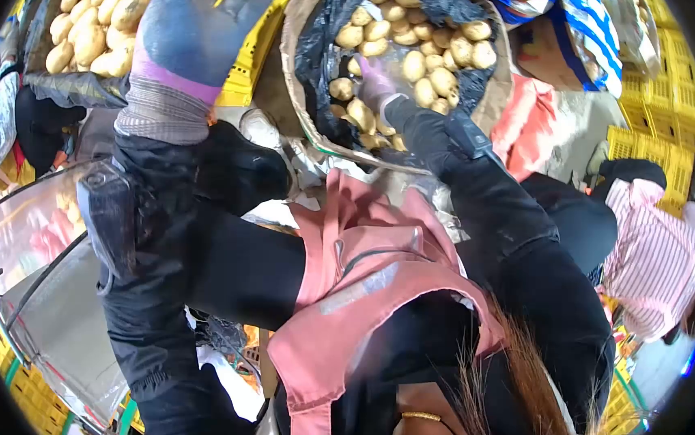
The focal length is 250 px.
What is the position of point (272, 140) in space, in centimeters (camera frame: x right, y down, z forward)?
(-18.8, -19.1, 58.6)

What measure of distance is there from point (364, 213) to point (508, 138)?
432 millimetres

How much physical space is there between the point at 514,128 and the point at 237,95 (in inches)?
24.27

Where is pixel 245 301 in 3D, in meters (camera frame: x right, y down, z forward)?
(-0.146, 0.124, 0.326)

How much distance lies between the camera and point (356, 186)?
0.701 meters

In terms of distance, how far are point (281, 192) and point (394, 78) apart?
42.5cm

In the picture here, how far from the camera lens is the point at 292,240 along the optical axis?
0.410 metres

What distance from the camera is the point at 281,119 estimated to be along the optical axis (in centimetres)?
63.5

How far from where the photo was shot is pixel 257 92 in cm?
59.0

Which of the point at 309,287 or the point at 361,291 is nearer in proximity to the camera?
the point at 361,291

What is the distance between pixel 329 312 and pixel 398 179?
545 mm

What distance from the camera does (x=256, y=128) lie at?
1.886 ft

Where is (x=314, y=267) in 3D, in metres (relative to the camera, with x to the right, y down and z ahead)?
(-0.053, 0.080, 0.392)

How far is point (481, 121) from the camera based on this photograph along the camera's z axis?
475 millimetres

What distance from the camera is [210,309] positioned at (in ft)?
0.955

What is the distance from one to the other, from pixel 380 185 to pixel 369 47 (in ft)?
1.266

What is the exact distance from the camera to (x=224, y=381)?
518mm

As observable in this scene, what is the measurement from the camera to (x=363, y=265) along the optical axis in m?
0.383

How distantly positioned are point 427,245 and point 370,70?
398mm
